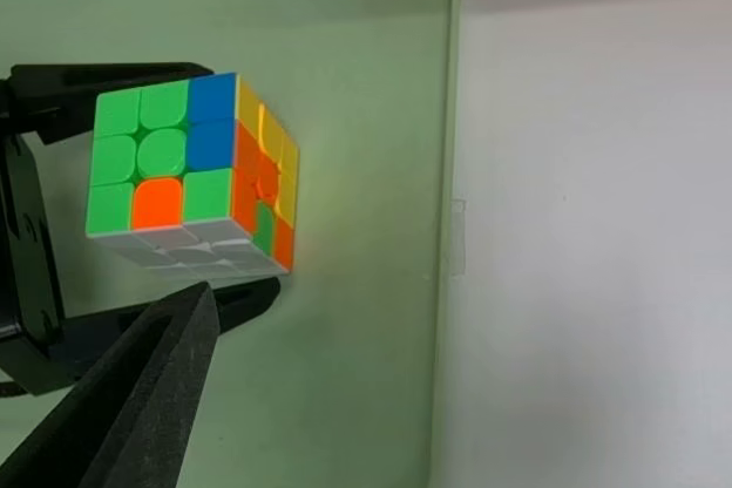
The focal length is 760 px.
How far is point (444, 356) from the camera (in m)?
0.286
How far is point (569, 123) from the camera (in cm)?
29.9
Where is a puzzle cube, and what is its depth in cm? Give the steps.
Position in the image: (194, 148)
Edge pixels: (91, 169), (296, 181)
Span in the image = sqrt((296 - 91)^2 + (181 - 169)^2) = 205 px
Physical span ≈ 7.5 cm
Distance = focal length * physical span / span in the image = 760 * 7.5 / 205 = 27.8 cm
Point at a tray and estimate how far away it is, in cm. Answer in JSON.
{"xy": [309, 7], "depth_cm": 33.6}
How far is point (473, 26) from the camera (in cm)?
31.9
